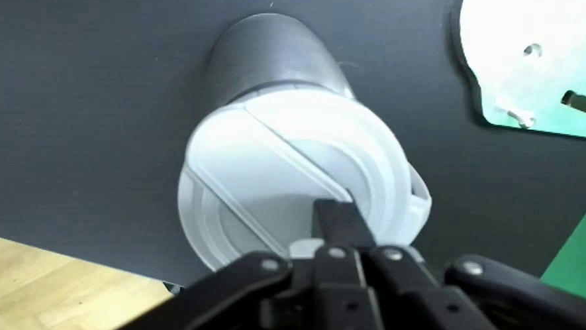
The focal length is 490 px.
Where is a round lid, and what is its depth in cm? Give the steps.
Pixel: (290, 148)
Opposite edges: (179, 186), (405, 156)
Size in pixels = √((405 − 179)² + (186 − 156)²) = 228 px
True size ≈ 8.3 cm
Distance from the camera = focal length × true size ÷ size in pixels = 490 × 8.3 ÷ 228 = 17.8 cm
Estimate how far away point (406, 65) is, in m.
0.395
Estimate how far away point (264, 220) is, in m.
0.178
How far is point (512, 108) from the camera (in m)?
0.392
